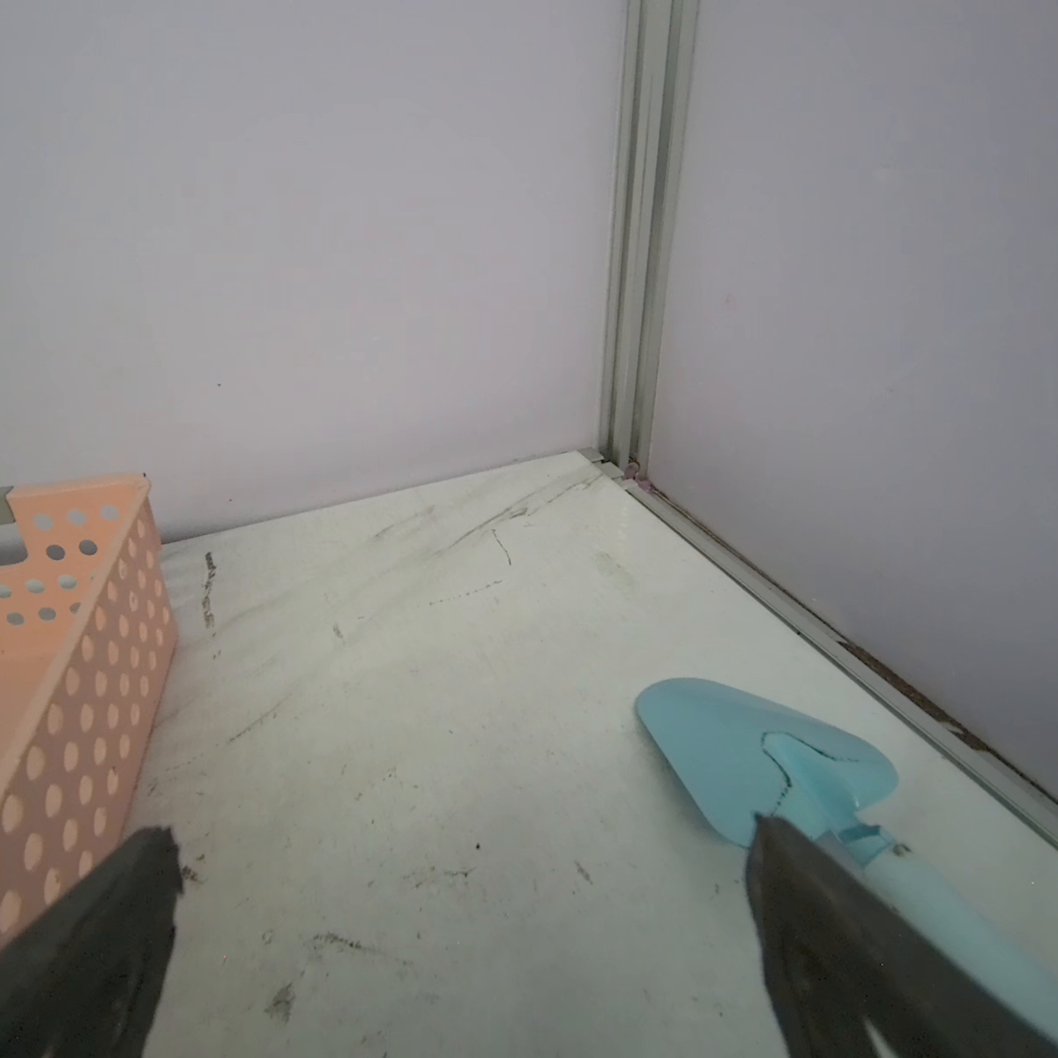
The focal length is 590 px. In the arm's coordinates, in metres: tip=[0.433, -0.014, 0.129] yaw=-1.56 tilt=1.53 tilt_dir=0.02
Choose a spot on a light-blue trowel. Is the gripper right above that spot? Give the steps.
Light-blue trowel: at (759, 758)
Where the gripper would land: below the image
Error right in the image ≈ 0.102 m
Error up in the image ≈ 0.083 m
Image right, in the arm's axes = (cos(yaw), sin(yaw)) = (cos(-1.56), sin(-1.56)) = (0.011, -1.000)
Image up, in the arm's axes = (-sin(yaw), cos(yaw)) = (1.000, 0.011)
Move = error right × image right + error up × image up = 0.102 × (0.011, -1.000) + 0.083 × (1.000, 0.011) = (0.084, -0.101) m
Target = tip + move = (0.433, -0.014) + (0.084, -0.101) = (0.517, -0.115) m
Length of the move = √(0.084² + (-0.101)²) = 0.131 m
Lined up (within 0.02 m)? 0.131 ≥ 0.02, so no
